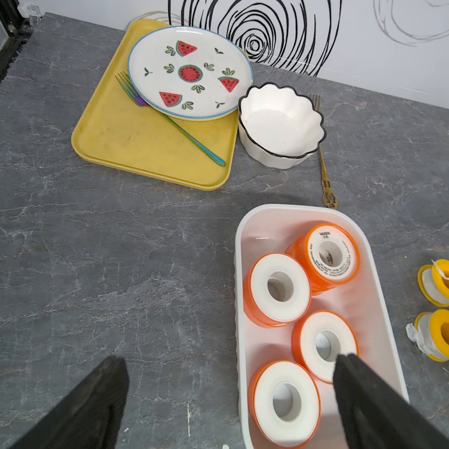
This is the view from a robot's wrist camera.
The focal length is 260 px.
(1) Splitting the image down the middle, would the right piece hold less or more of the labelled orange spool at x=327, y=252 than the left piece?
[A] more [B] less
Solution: A
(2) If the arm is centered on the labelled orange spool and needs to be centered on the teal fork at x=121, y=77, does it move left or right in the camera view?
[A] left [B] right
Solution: A
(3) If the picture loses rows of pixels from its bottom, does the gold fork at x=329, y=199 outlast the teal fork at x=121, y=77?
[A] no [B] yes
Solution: A
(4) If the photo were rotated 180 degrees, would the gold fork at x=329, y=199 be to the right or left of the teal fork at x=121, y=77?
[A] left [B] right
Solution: A
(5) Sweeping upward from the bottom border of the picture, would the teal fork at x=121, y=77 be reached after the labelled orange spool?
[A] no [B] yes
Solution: B
